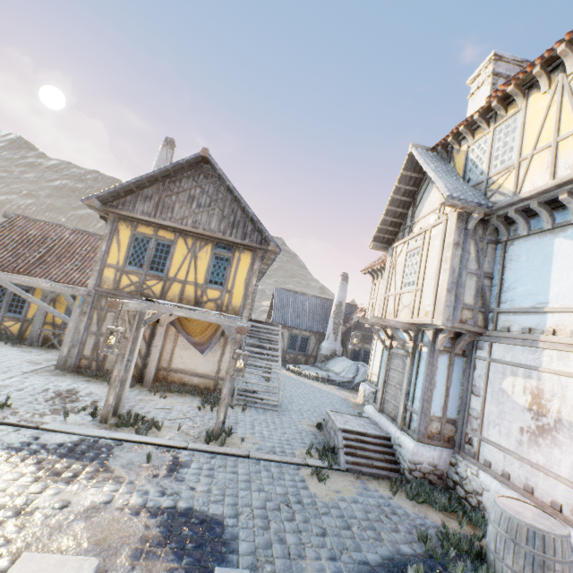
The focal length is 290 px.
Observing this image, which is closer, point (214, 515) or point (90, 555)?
point (90, 555)

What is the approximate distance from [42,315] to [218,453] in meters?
11.3

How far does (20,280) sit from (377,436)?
42.3 feet

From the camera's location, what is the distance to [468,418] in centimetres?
707

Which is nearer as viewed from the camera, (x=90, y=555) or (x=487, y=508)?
(x=90, y=555)

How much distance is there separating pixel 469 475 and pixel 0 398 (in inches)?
445

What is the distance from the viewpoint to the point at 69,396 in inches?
318

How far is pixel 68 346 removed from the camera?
10195 millimetres

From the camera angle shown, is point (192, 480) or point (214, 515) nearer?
point (214, 515)

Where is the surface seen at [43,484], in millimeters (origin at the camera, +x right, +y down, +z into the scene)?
(-3841, 3134, 4527)

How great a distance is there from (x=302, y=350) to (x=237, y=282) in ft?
42.8

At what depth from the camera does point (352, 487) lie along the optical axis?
21.0 feet

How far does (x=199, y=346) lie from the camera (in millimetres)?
10742

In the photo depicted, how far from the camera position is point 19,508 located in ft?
13.1

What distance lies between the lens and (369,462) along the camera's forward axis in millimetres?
7289

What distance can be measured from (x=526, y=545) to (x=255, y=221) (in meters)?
10.3

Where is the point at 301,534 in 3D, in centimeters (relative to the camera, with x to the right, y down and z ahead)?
(24, 401, 464)

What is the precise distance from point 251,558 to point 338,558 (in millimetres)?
1355

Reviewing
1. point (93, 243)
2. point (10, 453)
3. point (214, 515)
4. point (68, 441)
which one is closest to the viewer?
point (214, 515)

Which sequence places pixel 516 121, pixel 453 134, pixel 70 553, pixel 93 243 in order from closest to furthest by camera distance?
pixel 70 553 → pixel 516 121 → pixel 453 134 → pixel 93 243

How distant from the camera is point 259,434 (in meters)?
8.19

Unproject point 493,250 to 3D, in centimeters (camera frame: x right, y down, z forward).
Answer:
(534, -93, 738)

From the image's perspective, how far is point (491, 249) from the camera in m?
7.38
